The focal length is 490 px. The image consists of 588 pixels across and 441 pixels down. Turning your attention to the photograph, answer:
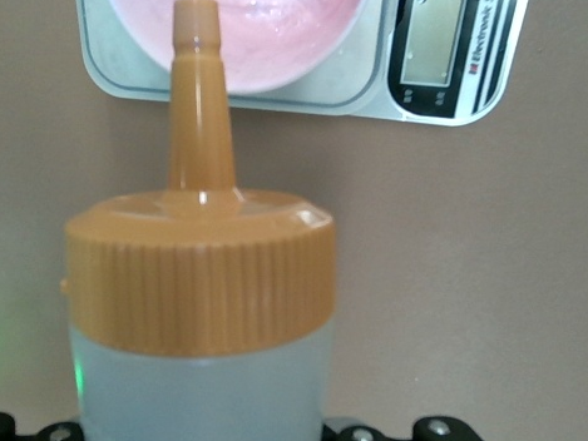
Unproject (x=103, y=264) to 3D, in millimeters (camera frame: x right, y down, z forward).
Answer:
(-27, 6, 66)

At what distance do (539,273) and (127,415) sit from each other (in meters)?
0.264

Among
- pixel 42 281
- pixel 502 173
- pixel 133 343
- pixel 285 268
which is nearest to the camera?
pixel 133 343

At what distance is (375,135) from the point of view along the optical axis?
10.24 inches

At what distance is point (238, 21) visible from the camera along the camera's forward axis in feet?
0.699

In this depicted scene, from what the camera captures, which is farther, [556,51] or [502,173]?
[502,173]

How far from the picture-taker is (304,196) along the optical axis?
283 millimetres

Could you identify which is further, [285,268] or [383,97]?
[383,97]

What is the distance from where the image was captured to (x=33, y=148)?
0.302 m

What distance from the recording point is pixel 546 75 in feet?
0.767

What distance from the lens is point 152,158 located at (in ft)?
0.951

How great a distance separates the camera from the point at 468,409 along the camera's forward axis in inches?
13.00

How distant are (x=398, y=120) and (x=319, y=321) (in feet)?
0.350

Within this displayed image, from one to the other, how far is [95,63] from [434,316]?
0.239 metres

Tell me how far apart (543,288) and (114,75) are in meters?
0.258

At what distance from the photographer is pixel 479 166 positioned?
0.257 meters

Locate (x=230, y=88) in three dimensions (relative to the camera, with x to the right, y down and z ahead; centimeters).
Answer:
(-2.8, -5.8, 21.0)

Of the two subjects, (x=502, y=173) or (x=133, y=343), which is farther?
(x=502, y=173)

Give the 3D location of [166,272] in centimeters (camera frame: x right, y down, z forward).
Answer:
(-1.7, 0.7, 6.4)

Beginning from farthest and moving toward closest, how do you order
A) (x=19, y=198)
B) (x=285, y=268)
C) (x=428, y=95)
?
(x=19, y=198) → (x=428, y=95) → (x=285, y=268)

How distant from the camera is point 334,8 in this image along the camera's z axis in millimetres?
203

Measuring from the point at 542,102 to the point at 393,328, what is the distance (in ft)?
0.512
